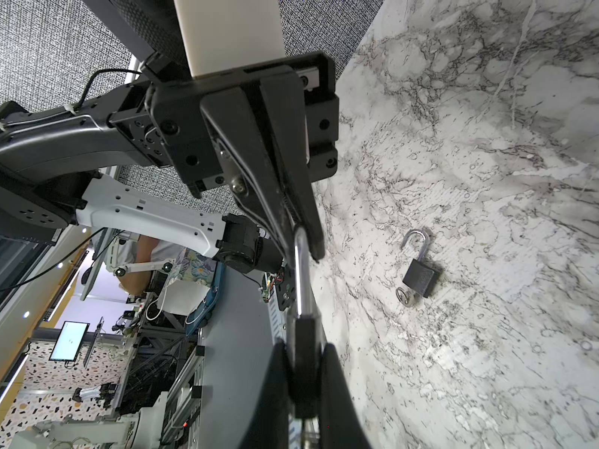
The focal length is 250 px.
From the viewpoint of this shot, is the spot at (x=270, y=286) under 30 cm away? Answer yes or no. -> No.
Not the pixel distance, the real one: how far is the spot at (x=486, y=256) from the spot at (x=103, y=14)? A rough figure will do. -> 34 cm.
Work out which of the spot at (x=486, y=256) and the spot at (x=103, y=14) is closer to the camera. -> The spot at (x=103, y=14).
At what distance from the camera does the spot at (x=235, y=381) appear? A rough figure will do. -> 57 cm.
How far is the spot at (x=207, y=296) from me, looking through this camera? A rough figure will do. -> 88 cm.
